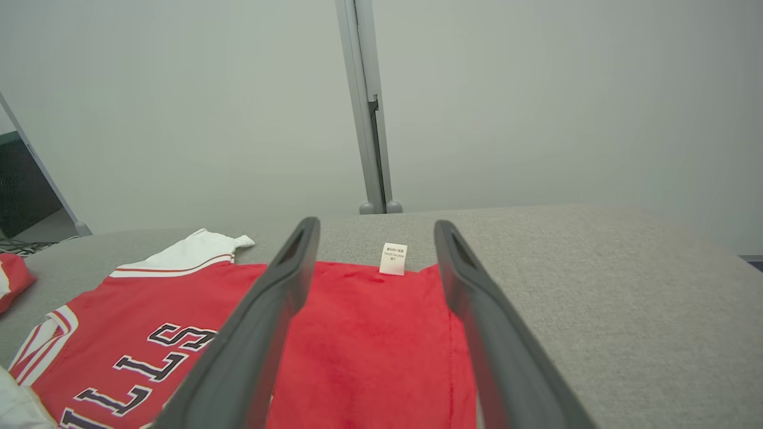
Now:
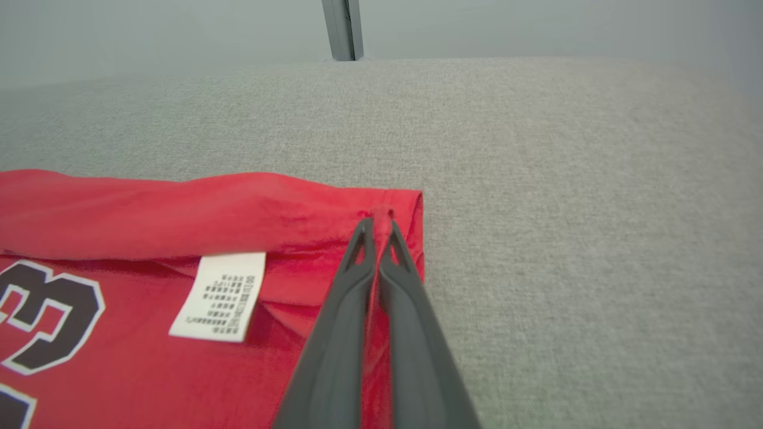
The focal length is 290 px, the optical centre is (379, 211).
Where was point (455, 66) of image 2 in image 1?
[468, 219]
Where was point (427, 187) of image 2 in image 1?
hidden
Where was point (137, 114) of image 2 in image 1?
[255, 258]
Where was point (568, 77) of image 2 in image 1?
[549, 224]
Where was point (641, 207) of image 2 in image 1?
[606, 316]
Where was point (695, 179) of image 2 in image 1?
[643, 294]
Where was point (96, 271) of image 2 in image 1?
hidden
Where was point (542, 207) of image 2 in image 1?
[541, 319]
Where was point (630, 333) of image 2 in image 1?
[607, 398]
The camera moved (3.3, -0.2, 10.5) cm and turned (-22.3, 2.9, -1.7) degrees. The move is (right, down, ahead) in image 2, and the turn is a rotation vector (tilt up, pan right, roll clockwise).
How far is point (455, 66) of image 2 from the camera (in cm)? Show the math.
In image 1: (468, 219)
Lens distortion: small
Without the rotation = (468, 219) rotated by (22.3, -2.9, 1.7) degrees = (459, 105)
Shift in y = 105 - 66 = 39 px
Pixels from centre = 105 - 211 = -106 px
Depth = (focal length * move down - pixels from centre * move ahead) / shift = (290 * (-0.2) - (-106) * 10.5) / 39 = (-58 - (-1113)) / 39 = 1055 / 39 = 27.1 cm
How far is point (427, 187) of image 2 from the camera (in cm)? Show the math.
In image 1: hidden, so can't triangulate
Depth ≈ 16.0 cm
